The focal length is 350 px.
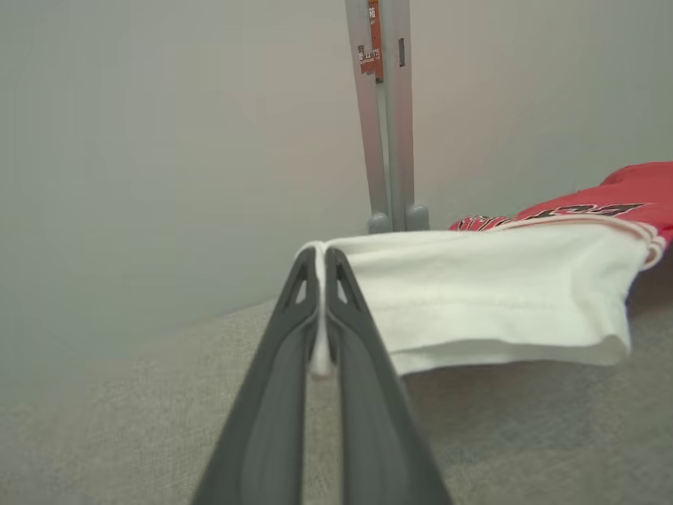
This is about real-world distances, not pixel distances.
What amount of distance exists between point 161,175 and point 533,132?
1.948 feet

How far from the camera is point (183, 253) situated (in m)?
0.538

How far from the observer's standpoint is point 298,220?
0.564m

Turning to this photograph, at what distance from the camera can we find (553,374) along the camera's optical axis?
19.8 centimetres

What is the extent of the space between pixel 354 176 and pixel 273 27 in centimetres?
23.6

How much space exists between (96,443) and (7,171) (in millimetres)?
409

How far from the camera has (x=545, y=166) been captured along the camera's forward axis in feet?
2.059

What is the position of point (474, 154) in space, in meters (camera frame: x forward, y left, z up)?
(0.578, -0.227, 0.162)

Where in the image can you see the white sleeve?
(493, 294)

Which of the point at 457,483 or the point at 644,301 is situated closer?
the point at 457,483

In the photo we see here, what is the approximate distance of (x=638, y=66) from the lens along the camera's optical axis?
1.859 ft

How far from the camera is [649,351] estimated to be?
7.89 inches

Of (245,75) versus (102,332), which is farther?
(102,332)

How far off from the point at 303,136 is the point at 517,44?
336mm

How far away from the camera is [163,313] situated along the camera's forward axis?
0.589 meters

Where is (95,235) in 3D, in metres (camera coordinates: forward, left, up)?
(0.482, 0.359, 0.025)

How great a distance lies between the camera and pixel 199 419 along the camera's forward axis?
0.211 metres

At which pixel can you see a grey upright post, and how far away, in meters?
(402, 117), 0.514 meters

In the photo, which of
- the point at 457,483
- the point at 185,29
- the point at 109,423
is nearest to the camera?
the point at 457,483
